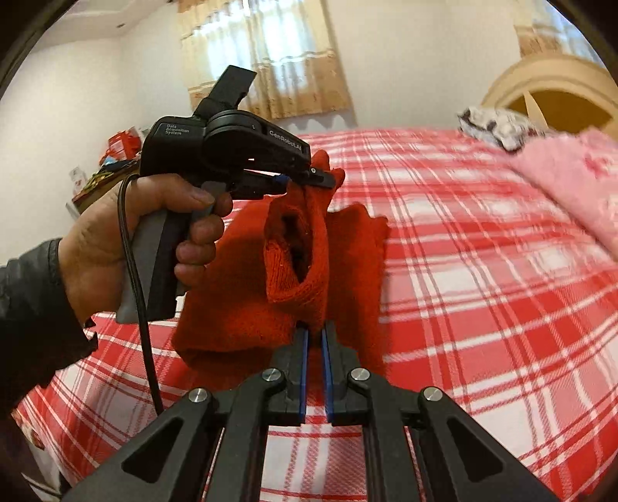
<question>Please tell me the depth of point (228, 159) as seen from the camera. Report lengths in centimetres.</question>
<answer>Depth: 13.3 cm.</answer>
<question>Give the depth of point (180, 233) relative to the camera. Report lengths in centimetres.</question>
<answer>Maybe 13.1 cm.</answer>
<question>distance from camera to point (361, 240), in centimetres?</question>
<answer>About 24.8 cm from the camera.</answer>
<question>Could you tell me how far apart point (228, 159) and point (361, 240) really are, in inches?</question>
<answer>~6.3 in</answer>
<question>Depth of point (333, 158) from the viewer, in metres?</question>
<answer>0.638 m.</answer>
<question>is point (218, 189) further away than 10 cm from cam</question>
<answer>Yes.</answer>
